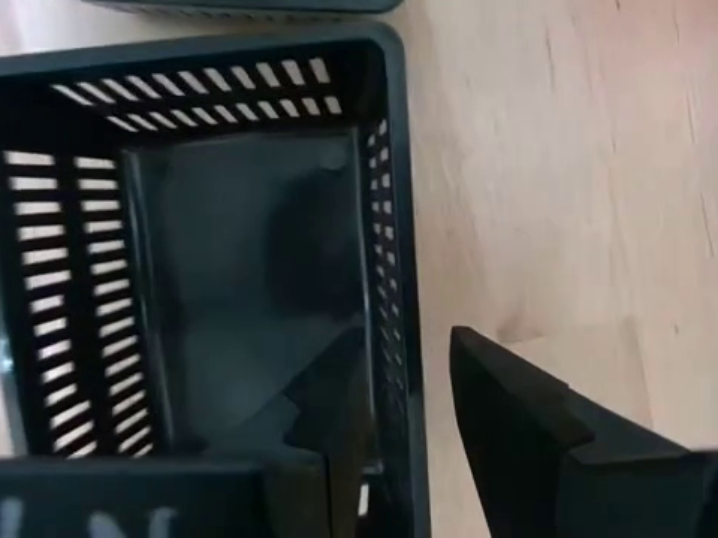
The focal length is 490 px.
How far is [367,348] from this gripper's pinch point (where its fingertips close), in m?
0.068

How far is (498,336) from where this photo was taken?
0.172 metres

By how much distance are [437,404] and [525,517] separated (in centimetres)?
10.9

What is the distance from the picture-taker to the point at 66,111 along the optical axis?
5.47 inches

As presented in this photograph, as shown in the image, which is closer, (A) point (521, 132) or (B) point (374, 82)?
(B) point (374, 82)

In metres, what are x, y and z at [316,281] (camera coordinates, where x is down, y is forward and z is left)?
(0.005, 0.173, 0.015)

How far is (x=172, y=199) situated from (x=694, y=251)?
0.182 m

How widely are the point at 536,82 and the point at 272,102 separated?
3.48 inches

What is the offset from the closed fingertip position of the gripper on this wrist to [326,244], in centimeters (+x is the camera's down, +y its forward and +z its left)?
(-2.8, 6.2, 2.4)

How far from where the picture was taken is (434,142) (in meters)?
0.167

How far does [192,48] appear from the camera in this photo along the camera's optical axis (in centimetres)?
11.4

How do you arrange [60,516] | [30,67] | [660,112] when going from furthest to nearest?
[660,112], [30,67], [60,516]

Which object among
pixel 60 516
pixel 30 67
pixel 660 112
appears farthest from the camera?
pixel 660 112

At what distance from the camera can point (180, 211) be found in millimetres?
173

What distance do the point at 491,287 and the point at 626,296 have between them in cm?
4.6

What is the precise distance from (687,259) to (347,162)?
0.398ft

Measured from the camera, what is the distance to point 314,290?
6.83 inches

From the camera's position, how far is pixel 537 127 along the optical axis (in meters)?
0.163

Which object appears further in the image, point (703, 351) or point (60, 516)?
point (703, 351)

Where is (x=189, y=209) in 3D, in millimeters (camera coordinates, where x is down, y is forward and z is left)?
(-21, 173, 60)

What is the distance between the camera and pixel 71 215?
146mm

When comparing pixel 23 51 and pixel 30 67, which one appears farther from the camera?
pixel 23 51

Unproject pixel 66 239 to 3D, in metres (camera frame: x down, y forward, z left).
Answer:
(-0.009, 0.144, 0.086)

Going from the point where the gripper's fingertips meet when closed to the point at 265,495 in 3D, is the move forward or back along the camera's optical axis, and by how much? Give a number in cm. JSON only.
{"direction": "back", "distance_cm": 7.5}

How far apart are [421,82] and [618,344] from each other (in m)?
0.115

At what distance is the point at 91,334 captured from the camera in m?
0.152

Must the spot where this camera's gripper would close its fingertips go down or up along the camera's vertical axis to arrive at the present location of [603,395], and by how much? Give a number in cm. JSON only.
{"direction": "down", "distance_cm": 2.6}
